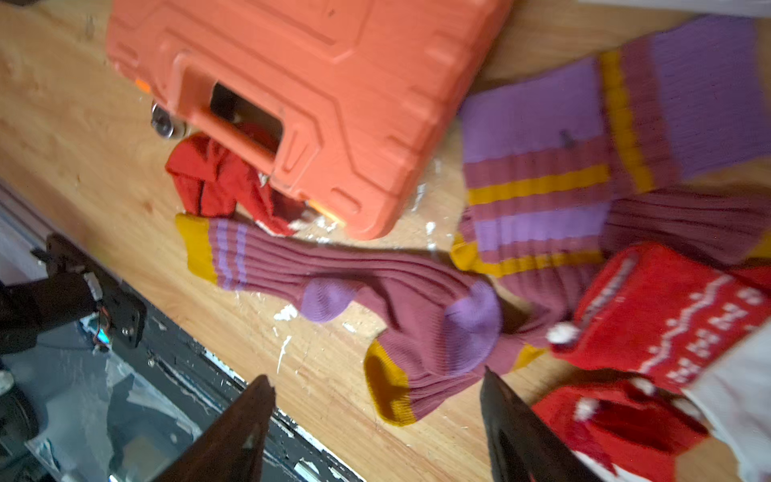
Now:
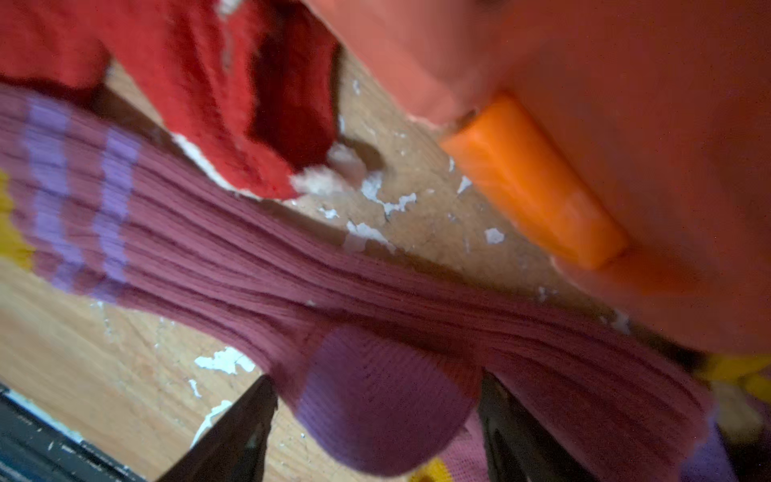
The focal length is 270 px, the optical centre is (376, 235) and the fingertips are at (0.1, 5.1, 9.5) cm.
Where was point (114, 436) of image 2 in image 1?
[247, 368]
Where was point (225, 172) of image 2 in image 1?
[272, 229]
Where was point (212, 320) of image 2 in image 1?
[275, 289]
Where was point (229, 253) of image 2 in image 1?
[277, 258]
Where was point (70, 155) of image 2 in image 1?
[228, 235]
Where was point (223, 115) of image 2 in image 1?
[268, 210]
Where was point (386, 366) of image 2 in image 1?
[330, 291]
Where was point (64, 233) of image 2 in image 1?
[226, 265]
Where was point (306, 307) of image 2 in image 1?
[305, 275]
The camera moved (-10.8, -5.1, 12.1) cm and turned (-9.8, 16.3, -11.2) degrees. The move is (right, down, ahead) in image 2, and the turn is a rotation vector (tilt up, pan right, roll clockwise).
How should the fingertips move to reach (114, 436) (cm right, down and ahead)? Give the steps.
Same point in image 1: (247, 368)
Lens distortion: small
Corrected for the turn = (247, 368) rotated by (9.8, -16.3, 11.2) degrees = (124, 297)
Shift in y = 297 - 436 = -139 px
Pixels from centre = 297 - 235 = 62 px
Depth = (focal length · move down - pixels from centre · move ahead) / shift = (270 · (-5.1) - 62 · 12.1) / (-139) = (-1377 - 750.2) / (-139) = -2127.2 / (-139) = 15.3 cm
Right of the camera ≈ -14.9 cm
Down from the camera ≈ 10.7 cm
From the fingertips = (right, down, depth) - fingertips = (-14.9, 10.7, 15.3) - (0.1, 5.1, 9.5) = (-15.0, 5.6, 5.8) cm
Between the fingers? no
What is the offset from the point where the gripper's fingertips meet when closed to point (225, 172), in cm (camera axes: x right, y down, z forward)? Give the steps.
Same point in image 1: (272, 229)
Lens distortion: small, but non-square pixels can throw off triangulation
Depth by eye ≈ 8.8 cm
Right of the camera ≈ -4.9 cm
Down from the camera ≈ -1.9 cm
From the fingertips = (right, down, depth) - fingertips = (-4.9, -1.9, 8.8) - (0.1, 5.1, 9.5) = (-5.0, -7.0, -0.7) cm
Between the fingers? no
